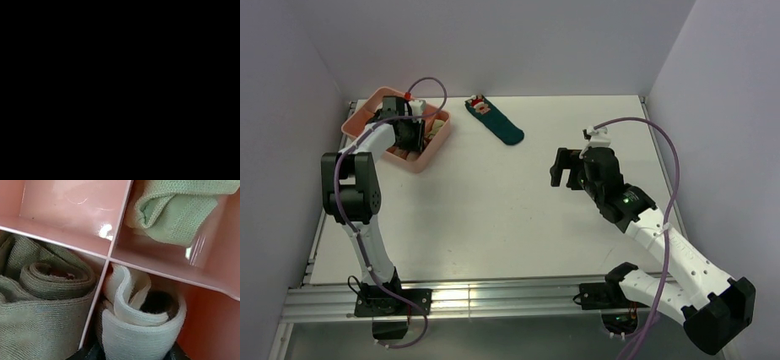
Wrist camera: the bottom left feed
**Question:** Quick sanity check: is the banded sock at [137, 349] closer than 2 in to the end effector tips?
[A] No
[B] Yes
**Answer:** [B] Yes

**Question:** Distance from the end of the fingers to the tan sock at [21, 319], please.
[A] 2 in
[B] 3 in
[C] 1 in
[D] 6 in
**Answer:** [A] 2 in

